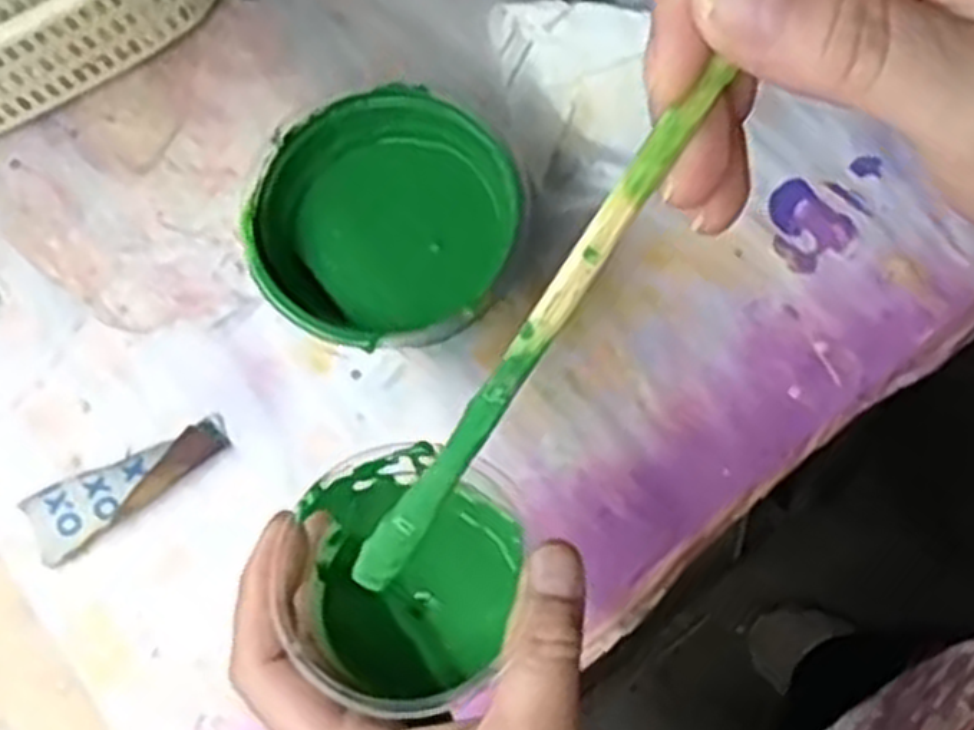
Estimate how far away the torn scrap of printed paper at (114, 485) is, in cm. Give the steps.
Endpoints: (34, 538), (221, 425)
Real size ≈ 9.6 cm
Apparent size = √((221 - 34)² + (538 - 425)²) = 218 px
Focal length ≈ 1150 px
Depth = focal length × real size / apparent size = 1150 × 9.6 / 218 = 50.6 cm
